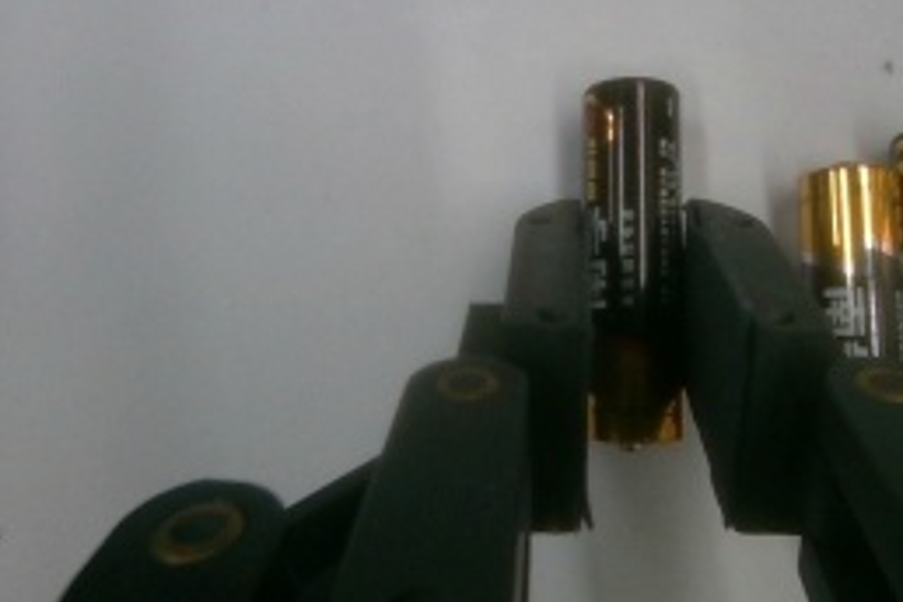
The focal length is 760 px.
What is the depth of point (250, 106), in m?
0.116
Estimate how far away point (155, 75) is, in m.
0.117
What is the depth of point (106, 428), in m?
0.109
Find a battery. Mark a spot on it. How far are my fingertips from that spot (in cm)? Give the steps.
Where the fingertips would meet: at (622, 254), depth ≈ 11.2 cm
Battery: at (631, 138), depth ≈ 9.0 cm
Forward = object depth − fingertip depth = 9.0 − 11.2 = -2.2 cm
Right of the fingertips ≈ -0.1 cm
Down from the fingertips ≈ -1.5 cm
Distance = √(forward² + right² + down²) = √((-2.2)² + (-0.1)² + (-1.5)²) = 2.7 cm
